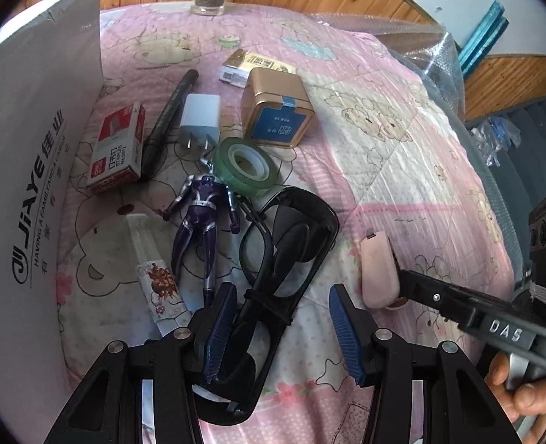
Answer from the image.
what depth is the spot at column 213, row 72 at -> 21.9 centimetres
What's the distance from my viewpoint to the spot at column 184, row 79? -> 18.3 centimetres
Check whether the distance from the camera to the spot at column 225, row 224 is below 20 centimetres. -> yes
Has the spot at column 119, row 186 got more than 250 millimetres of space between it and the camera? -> no
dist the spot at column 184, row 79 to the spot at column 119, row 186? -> 12.3 centimetres
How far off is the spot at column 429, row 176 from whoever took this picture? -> 27.9 centimetres
